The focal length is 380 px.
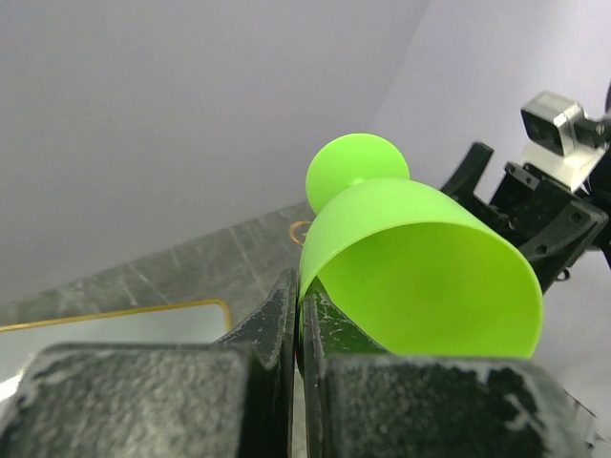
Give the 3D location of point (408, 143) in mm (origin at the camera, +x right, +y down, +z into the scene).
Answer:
(255, -216, 919)

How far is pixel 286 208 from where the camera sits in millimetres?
1002

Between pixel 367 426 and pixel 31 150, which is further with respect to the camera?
pixel 31 150

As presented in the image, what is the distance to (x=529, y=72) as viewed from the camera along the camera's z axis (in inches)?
27.76

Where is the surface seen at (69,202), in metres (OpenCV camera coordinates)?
(-0.348, -0.043, 0.547)

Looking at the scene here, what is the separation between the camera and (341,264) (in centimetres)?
18.4

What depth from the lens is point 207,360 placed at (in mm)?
33

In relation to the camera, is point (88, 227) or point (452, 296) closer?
point (452, 296)

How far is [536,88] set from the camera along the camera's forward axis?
70.5 centimetres

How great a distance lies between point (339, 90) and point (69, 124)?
0.53 metres

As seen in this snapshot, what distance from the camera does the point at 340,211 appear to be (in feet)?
0.46

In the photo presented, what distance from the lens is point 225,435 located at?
0.03 m

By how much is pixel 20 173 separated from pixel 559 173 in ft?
1.96

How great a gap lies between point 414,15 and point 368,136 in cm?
70.3

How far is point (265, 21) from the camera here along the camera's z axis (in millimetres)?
571

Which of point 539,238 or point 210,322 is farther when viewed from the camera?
point 210,322

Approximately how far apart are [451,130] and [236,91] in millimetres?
493

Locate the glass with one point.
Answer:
[420,277]
